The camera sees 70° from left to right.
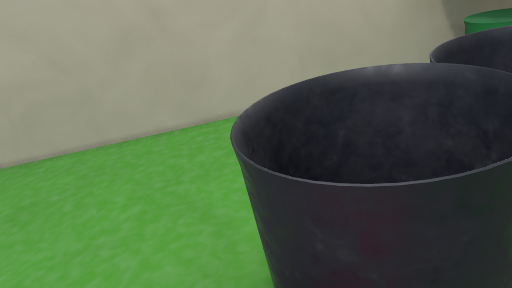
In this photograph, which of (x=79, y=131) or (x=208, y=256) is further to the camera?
(x=79, y=131)

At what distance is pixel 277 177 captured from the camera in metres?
0.49

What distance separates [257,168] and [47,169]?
1.69 meters

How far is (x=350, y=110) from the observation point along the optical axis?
2.955ft

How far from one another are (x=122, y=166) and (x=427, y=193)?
1507 mm

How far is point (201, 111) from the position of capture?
1968 mm

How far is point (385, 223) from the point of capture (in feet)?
1.47

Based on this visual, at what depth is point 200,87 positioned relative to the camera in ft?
6.28

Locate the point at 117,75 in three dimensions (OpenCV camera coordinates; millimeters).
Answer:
(-698, -345, 1852)

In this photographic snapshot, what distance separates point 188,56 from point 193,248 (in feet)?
3.60

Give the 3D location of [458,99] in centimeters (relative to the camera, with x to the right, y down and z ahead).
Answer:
(42.2, -9.3, 76.6)

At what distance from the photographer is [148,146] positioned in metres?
1.85

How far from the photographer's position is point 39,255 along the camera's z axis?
117.6cm

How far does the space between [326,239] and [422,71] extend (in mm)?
501

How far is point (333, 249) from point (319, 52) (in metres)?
1.55

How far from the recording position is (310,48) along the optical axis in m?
1.89

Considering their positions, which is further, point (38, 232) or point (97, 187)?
point (97, 187)

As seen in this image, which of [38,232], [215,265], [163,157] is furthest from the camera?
[163,157]

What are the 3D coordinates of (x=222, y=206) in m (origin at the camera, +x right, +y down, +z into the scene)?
(-0.111, 0.208, 1.222)

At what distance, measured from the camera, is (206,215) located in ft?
3.91

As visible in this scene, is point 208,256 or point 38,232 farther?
point 38,232

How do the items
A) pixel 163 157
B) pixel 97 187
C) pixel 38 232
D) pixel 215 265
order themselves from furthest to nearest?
pixel 163 157
pixel 97 187
pixel 38 232
pixel 215 265

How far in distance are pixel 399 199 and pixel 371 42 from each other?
1649 millimetres
